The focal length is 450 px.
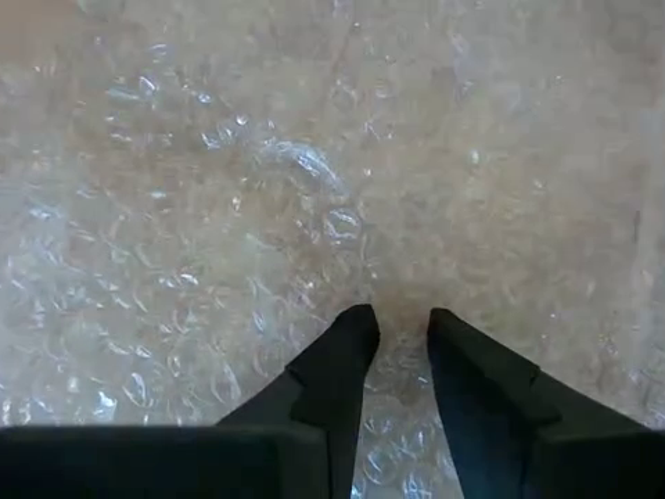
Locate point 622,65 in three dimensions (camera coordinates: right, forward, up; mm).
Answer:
(82, 121, 52)

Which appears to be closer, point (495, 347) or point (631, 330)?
point (495, 347)

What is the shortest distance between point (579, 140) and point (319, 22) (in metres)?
0.08

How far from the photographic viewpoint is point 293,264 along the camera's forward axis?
114 millimetres

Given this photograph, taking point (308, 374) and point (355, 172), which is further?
point (355, 172)

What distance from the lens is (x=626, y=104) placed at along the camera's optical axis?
12.0cm

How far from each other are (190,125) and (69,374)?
0.221 feet

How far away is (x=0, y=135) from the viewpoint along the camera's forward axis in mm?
114

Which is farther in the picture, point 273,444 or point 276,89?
point 276,89

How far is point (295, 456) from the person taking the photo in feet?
0.12

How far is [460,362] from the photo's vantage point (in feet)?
0.27

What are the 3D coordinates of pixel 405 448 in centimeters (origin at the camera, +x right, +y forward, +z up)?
(1.8, 11.0, -5.0)

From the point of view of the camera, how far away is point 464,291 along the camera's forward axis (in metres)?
0.11

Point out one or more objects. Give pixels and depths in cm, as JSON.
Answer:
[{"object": "bubble wrap", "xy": [402, 345], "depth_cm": 11.3}]

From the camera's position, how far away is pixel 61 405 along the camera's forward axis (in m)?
0.11

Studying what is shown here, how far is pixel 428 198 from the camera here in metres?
0.12

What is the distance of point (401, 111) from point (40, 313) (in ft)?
0.34

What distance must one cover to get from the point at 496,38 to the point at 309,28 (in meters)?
0.05
